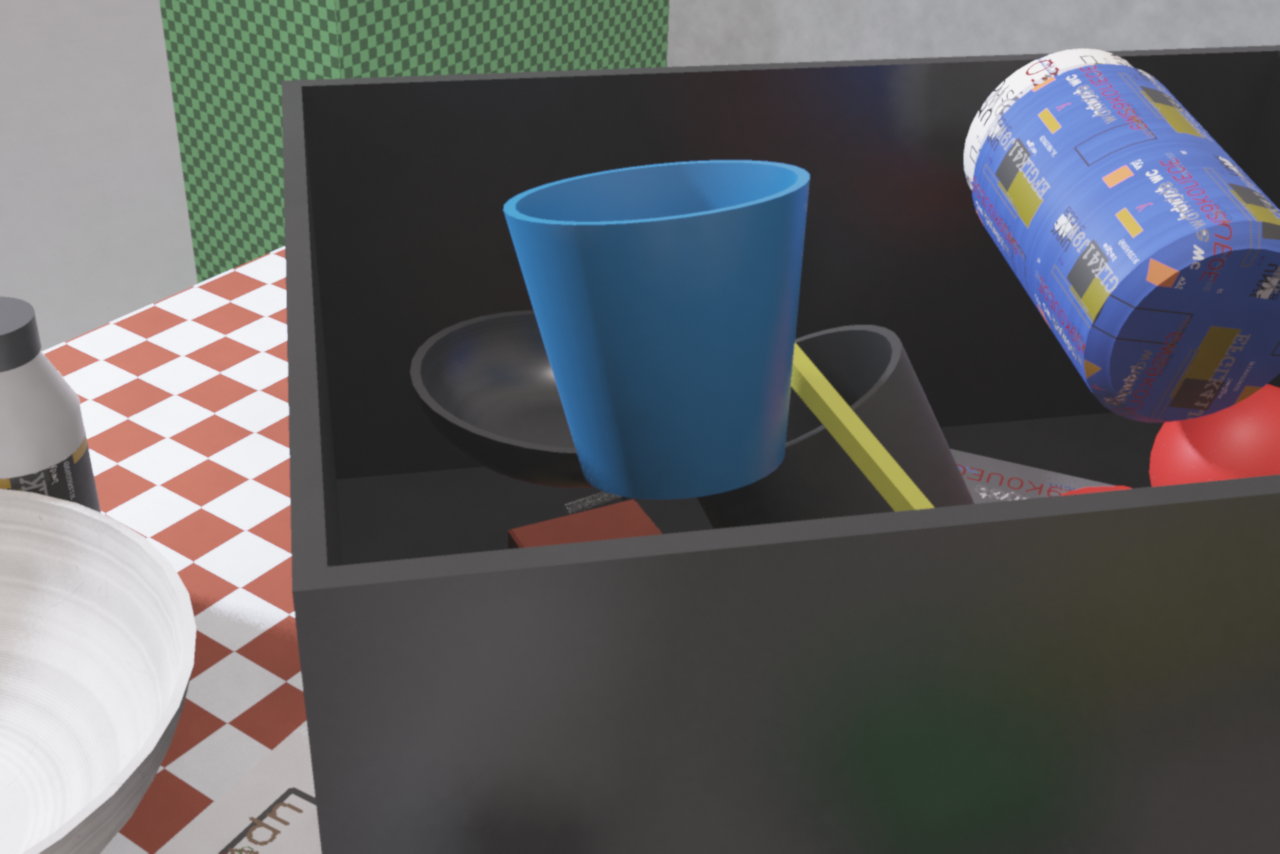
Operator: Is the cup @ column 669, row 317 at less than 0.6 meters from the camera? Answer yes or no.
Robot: Yes.
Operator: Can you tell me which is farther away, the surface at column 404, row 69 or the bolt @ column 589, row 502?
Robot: The surface at column 404, row 69.
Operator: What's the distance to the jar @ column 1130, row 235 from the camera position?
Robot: ~0.465 meters.
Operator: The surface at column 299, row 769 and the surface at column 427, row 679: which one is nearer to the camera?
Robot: The surface at column 427, row 679.
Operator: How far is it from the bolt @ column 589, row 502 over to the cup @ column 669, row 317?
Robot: ~0.246 meters.
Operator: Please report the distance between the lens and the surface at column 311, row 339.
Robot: ~0.370 meters.
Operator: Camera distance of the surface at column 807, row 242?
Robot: ~0.604 meters.
